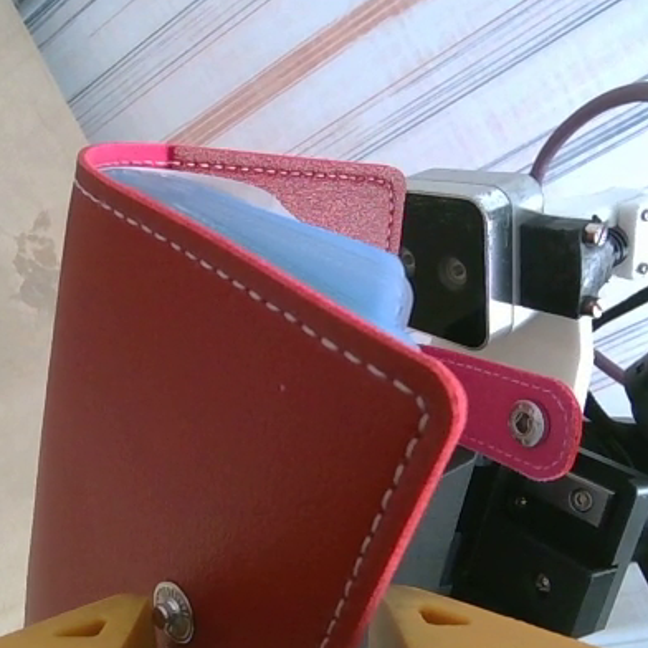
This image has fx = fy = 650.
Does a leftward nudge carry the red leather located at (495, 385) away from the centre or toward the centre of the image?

toward the centre

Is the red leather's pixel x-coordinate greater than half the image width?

yes

